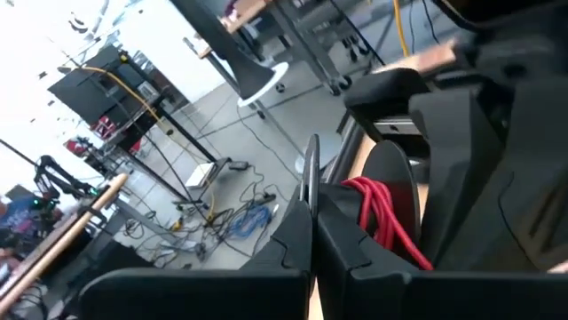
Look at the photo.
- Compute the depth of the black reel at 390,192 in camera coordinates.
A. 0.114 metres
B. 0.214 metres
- A. 0.114 metres
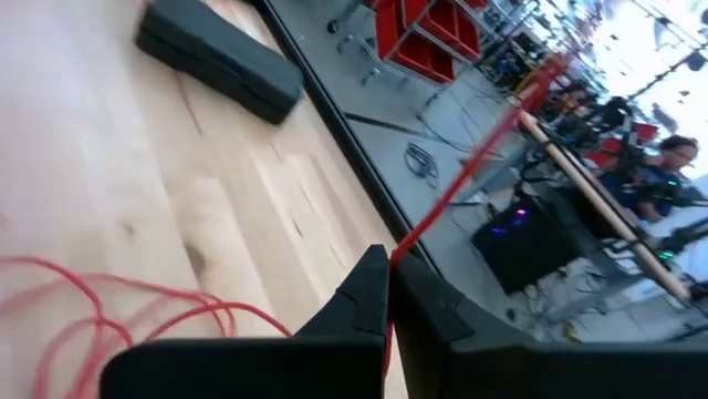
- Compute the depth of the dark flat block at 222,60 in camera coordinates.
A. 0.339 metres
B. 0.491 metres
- A. 0.339 metres
